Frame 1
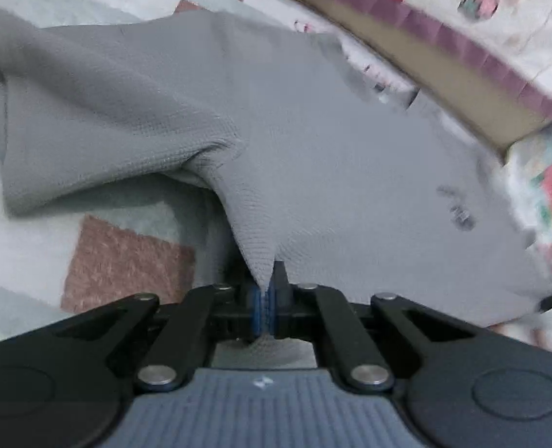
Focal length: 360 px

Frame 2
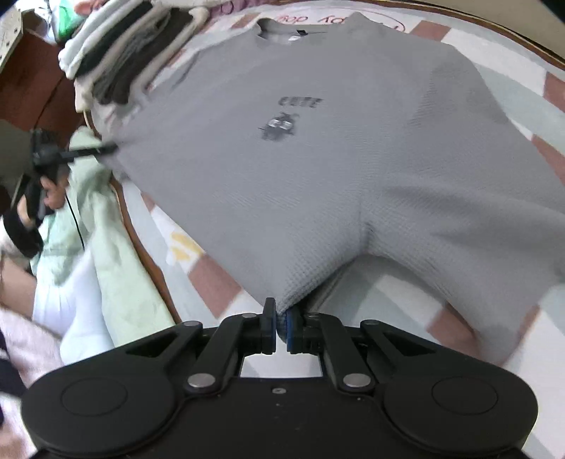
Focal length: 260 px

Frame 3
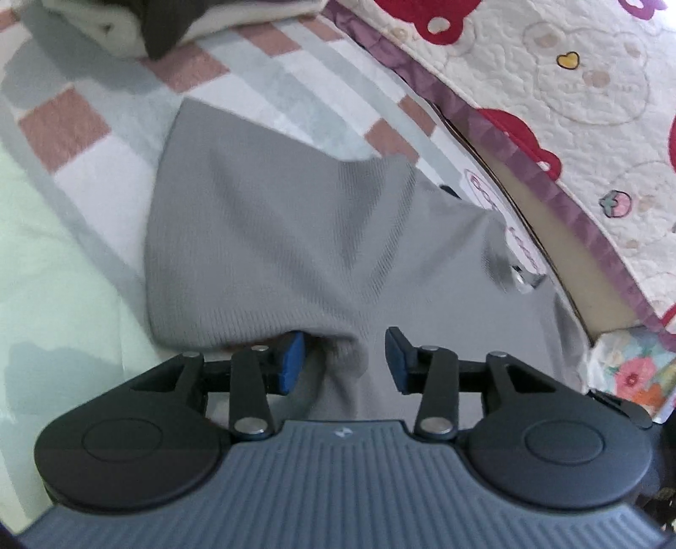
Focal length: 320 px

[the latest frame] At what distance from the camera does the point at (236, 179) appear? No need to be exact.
0.19 metres

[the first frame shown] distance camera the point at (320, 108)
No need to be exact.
0.30 metres

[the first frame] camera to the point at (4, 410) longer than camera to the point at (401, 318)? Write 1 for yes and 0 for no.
0

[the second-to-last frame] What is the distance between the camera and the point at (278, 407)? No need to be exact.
0.05 metres

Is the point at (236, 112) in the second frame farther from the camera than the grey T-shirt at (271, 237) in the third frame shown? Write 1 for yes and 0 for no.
1

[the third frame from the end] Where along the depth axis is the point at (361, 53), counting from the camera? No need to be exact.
0.48 metres

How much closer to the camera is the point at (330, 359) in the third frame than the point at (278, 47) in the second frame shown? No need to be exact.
0.08 metres

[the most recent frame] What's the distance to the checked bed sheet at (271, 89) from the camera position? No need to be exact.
0.26 metres

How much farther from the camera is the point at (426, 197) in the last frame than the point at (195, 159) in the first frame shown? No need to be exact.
0.14 metres

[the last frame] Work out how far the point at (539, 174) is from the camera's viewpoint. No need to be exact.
0.47 metres

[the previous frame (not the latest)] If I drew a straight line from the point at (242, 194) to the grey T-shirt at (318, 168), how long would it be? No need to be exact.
0.06 metres

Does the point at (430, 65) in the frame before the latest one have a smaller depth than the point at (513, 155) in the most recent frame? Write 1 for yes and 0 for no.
1

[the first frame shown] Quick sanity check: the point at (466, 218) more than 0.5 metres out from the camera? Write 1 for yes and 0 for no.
0

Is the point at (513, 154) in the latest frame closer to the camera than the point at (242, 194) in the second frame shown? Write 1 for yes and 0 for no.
0

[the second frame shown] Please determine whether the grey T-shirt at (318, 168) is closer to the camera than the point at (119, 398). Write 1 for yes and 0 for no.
0

